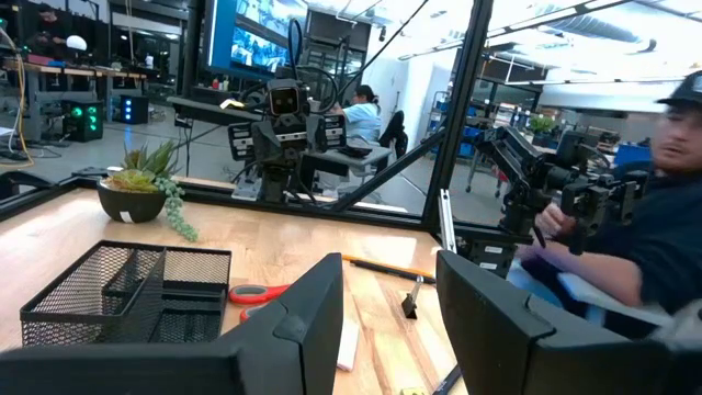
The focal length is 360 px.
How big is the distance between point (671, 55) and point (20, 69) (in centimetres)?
628.1

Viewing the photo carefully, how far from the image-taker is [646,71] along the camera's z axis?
152.27 inches

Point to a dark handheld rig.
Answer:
[548, 176]

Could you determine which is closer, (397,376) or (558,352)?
(558,352)

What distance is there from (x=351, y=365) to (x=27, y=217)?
53.3 cm

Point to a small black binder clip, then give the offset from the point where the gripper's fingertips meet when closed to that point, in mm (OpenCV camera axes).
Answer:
(410, 305), offset (64, 115, 354)

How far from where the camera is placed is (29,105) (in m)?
3.375

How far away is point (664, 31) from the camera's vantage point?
354.2 centimetres

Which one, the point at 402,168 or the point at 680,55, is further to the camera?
the point at 680,55

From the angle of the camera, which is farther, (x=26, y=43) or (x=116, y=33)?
(x=116, y=33)

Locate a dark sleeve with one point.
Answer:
[647, 247]

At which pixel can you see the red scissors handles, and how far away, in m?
[258,293], 0.441 m

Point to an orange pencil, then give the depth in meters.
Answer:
[378,267], 0.574 meters

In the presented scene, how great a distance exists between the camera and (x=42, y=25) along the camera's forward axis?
129.71 inches

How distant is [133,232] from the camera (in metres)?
0.547

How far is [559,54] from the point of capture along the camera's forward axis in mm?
4202

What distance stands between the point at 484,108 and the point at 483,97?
0.138 meters

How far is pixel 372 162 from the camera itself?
125.0cm

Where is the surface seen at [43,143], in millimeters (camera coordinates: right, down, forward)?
(-3045, -580, 3463)

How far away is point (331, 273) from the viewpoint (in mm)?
89

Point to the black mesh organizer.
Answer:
[115, 291]

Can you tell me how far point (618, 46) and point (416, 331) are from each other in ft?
16.017

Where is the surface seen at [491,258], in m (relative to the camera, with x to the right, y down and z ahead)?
(0.327, 0.133, 0.840)
